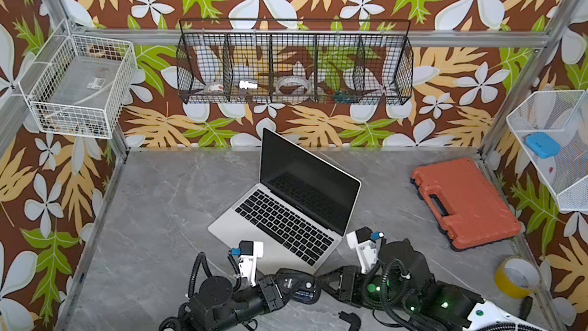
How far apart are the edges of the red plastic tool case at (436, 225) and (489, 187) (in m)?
0.198
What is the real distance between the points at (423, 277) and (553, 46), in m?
0.758
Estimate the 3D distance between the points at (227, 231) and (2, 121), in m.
0.547
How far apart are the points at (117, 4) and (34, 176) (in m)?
0.441
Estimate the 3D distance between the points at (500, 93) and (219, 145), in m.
0.864
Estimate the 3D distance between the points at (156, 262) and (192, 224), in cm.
13.8
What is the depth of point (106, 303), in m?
0.909
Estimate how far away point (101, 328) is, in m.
0.878
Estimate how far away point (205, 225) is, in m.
1.044
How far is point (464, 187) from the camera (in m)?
1.069
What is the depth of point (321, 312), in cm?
89.7
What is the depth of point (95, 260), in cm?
98.7
